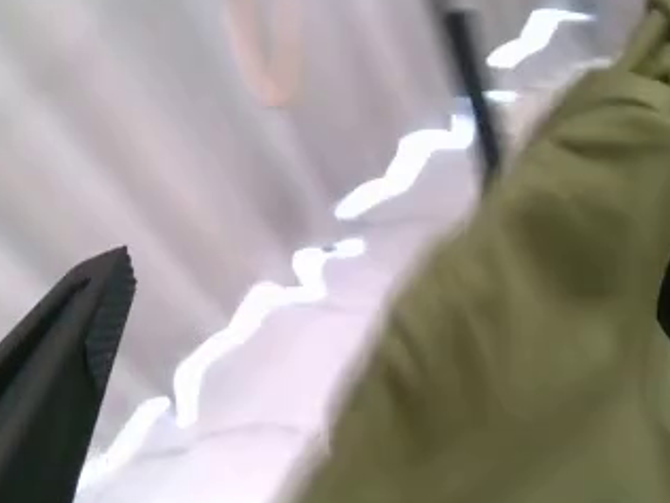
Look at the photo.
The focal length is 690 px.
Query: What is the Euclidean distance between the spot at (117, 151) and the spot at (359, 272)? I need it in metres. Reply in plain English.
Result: The 3D distance between the spot at (117, 151) and the spot at (359, 272) comes to 0.64 metres.
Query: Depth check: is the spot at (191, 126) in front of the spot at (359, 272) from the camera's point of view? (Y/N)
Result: Y
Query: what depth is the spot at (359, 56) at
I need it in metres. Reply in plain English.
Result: In camera coordinates, the spot at (359, 56) has a depth of 1.68 metres.
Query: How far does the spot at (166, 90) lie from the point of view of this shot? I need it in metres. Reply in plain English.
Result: The camera depth at the spot at (166, 90) is 1.36 metres.
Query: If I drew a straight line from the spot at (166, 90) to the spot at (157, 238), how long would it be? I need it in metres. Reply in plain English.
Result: The spot at (157, 238) lies at a distance from the spot at (166, 90) of about 0.32 metres.
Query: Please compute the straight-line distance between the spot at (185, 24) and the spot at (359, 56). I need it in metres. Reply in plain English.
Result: The straight-line distance between the spot at (185, 24) and the spot at (359, 56) is 0.49 metres.
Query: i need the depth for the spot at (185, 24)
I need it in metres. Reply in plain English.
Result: Along the camera's viewing axis, the spot at (185, 24) is 1.33 metres out.
